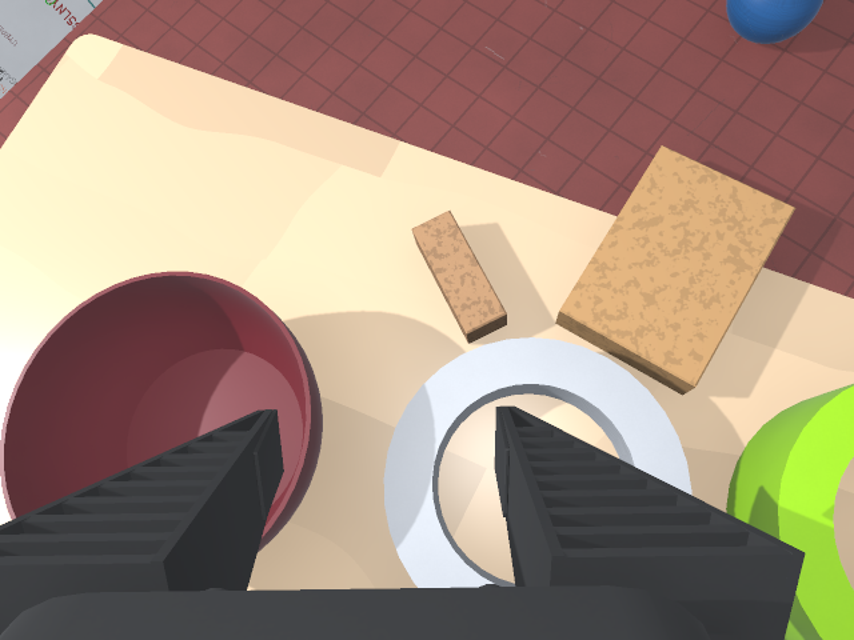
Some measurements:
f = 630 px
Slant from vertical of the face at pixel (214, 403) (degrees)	90
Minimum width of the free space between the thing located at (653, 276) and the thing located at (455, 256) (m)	0.02
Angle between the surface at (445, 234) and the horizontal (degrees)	0
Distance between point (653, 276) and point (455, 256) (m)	0.08
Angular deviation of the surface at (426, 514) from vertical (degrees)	90
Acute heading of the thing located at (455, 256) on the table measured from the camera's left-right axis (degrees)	64
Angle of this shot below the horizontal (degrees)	73
